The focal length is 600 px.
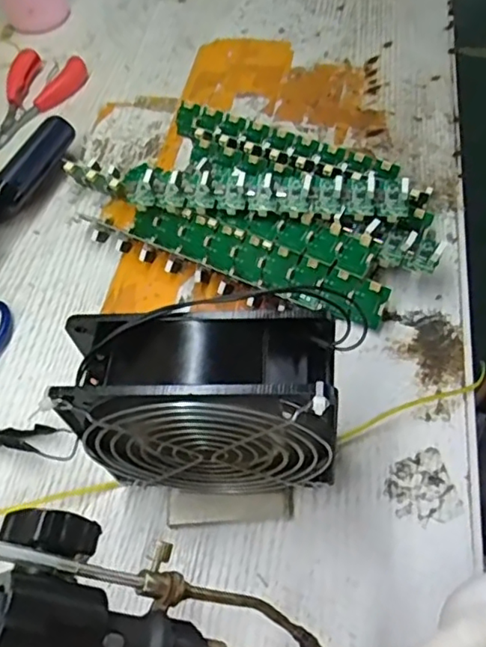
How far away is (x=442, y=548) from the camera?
318 mm

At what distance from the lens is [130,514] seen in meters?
0.347

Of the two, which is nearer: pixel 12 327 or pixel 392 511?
pixel 392 511

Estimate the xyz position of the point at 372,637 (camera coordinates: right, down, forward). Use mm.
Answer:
(64, 154, 302)

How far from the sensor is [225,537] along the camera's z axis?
0.333 meters

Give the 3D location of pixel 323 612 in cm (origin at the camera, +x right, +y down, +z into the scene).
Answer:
(4.1, 14.6, 31.0)

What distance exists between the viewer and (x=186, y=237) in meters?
0.428

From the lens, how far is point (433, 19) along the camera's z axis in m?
0.562

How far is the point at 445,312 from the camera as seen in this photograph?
392mm

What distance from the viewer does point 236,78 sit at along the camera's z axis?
0.535 m

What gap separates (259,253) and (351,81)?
0.729ft

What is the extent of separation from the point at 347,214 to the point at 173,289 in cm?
13.2

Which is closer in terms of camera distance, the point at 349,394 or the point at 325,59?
the point at 349,394

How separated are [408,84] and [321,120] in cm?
8.5

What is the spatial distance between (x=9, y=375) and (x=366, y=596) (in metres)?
0.256

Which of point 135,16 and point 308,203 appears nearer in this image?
point 308,203

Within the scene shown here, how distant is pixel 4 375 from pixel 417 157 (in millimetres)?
347

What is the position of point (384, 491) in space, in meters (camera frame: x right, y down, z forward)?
(0.079, 0.093, 0.337)

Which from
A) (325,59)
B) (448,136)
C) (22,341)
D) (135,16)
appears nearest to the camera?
(22,341)

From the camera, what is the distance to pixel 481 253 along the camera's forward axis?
1.049 metres

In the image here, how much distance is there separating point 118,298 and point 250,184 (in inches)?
4.84

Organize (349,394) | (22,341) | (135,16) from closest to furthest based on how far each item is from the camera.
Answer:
(349,394)
(22,341)
(135,16)

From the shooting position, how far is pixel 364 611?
12.17 inches
